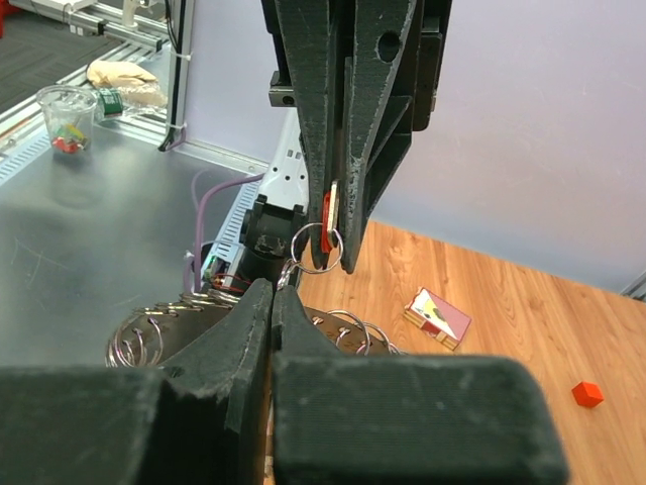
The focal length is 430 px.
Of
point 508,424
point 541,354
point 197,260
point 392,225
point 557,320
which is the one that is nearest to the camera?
point 508,424

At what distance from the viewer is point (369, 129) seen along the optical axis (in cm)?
15.2

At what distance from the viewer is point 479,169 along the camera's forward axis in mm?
829

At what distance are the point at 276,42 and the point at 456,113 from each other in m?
0.649

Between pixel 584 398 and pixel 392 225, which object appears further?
pixel 392 225

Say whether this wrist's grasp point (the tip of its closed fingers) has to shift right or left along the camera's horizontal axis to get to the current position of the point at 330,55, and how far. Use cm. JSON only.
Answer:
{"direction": "right", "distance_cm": 1.9}

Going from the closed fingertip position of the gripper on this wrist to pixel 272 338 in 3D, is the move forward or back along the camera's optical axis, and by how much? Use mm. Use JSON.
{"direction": "back", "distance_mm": 49}

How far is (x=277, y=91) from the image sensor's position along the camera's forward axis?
0.210 metres

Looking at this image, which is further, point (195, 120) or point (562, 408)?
point (195, 120)

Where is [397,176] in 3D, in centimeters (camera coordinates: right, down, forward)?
(14.3, -12.9, 85.8)

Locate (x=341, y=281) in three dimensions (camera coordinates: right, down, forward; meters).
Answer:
(0.028, 0.062, 0.698)

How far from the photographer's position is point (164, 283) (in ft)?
1.928

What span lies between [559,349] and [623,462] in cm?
17.6

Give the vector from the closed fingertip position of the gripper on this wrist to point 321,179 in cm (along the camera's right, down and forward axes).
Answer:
(1.6, -4.0, 0.9)

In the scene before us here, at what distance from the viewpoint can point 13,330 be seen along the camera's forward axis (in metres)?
0.472

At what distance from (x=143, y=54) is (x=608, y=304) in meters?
1.200

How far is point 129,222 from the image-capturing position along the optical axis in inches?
25.61

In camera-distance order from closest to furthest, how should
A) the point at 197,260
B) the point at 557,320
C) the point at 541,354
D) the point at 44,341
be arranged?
1. the point at 44,341
2. the point at 197,260
3. the point at 541,354
4. the point at 557,320

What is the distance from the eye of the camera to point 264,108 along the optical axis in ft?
2.642

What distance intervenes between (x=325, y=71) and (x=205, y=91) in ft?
2.354

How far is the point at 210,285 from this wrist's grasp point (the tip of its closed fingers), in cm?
48.0

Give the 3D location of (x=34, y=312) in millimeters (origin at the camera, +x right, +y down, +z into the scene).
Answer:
(-348, 85, 496)

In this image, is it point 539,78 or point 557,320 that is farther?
point 557,320

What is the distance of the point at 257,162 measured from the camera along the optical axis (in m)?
0.866

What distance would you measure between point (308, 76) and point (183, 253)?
0.533 m

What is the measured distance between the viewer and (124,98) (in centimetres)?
83.1

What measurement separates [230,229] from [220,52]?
1.046ft
